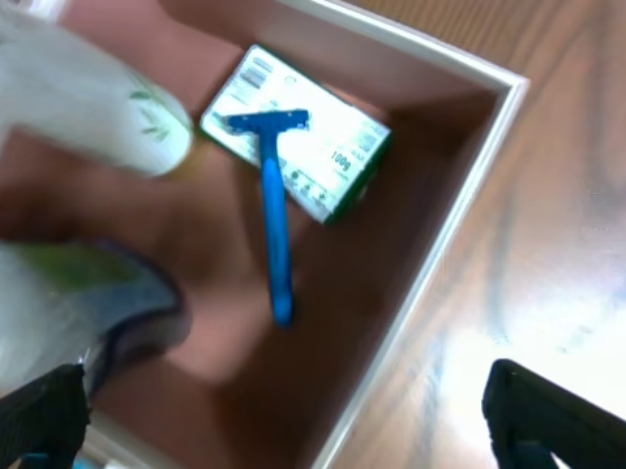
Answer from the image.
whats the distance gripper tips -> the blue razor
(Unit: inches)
Approx. 5.9 in
